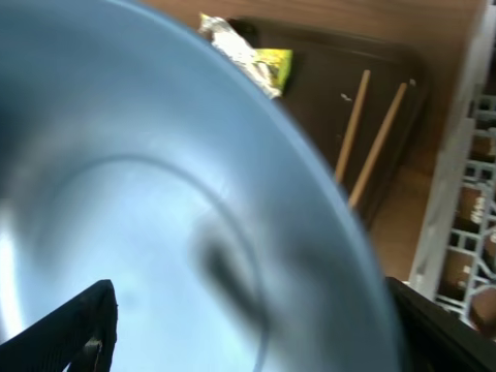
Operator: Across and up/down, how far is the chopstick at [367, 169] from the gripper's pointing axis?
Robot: Right: 12.3 centimetres, down: 6.3 centimetres.
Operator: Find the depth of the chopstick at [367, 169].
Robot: 35.5 centimetres.
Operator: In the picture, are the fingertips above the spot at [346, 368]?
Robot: Yes.
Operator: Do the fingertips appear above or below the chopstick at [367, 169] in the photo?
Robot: Below.
